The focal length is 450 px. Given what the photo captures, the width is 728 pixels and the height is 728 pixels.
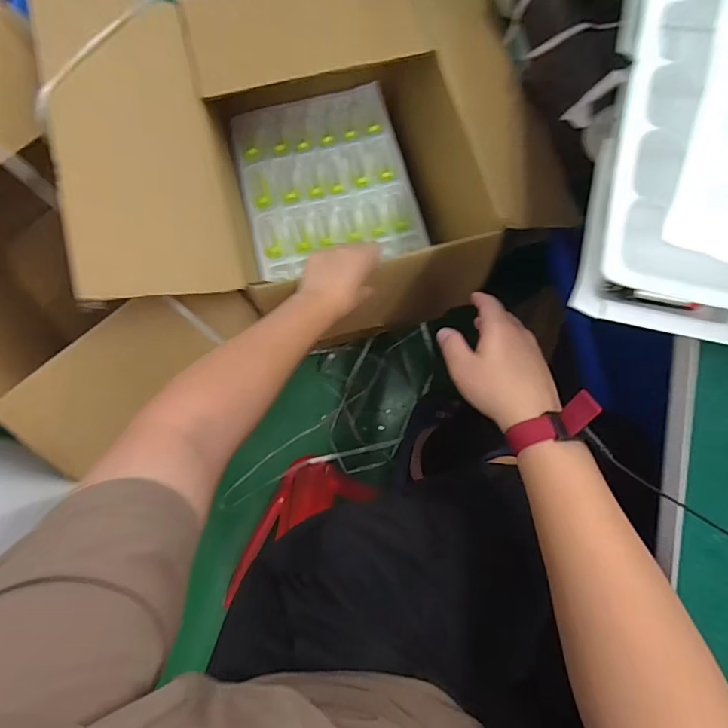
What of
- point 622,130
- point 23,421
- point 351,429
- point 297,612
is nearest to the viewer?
point 622,130

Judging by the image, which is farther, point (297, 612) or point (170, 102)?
point (170, 102)

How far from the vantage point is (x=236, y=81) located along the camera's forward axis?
2.276ft

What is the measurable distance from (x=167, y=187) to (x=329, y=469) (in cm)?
63.7

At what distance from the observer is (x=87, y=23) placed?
62.1 cm

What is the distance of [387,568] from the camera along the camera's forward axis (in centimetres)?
45.1

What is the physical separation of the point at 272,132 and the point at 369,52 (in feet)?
0.971

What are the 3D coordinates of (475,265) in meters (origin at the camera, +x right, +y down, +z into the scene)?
(0.170, -0.151, 0.694)

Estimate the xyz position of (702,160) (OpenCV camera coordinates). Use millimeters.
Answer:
(198, -119, 265)

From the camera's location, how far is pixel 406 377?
1078mm

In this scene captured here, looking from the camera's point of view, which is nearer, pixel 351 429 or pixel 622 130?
pixel 622 130

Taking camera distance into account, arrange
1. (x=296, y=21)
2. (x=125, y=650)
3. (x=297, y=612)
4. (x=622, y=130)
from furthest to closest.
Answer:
(x=296, y=21) → (x=297, y=612) → (x=622, y=130) → (x=125, y=650)

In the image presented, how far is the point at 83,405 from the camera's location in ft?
2.132

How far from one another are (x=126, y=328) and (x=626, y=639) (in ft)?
2.123

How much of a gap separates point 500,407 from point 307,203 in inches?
26.57

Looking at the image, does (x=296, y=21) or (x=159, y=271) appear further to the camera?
(x=296, y=21)

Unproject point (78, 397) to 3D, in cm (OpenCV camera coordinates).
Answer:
(-40.6, 4.8, 64.4)

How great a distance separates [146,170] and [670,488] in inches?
27.24

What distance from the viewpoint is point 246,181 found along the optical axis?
0.896m

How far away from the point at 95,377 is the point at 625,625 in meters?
0.672

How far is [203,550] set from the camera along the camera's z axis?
38.82 inches

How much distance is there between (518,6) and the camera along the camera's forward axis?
0.716 m

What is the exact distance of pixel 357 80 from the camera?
0.924 meters
